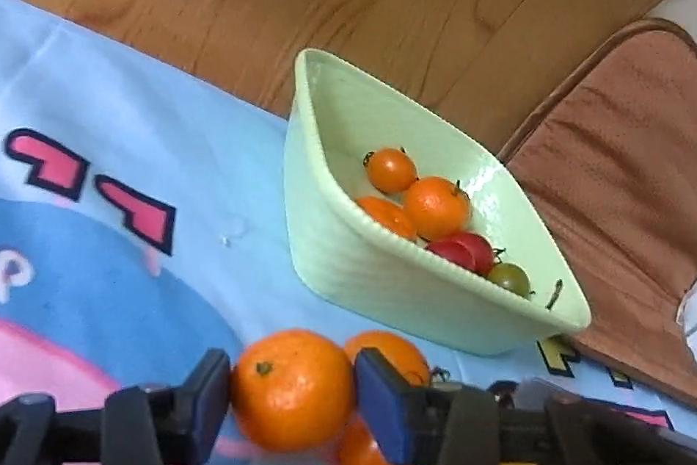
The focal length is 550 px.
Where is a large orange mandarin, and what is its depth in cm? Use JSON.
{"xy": [292, 388], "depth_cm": 13.9}
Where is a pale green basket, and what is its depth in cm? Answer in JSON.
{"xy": [345, 112], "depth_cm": 32.7}
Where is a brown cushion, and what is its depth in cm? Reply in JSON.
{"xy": [643, 169], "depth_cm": 41.0}
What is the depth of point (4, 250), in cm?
15.9
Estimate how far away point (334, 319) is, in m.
0.226
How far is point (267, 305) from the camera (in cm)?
21.1
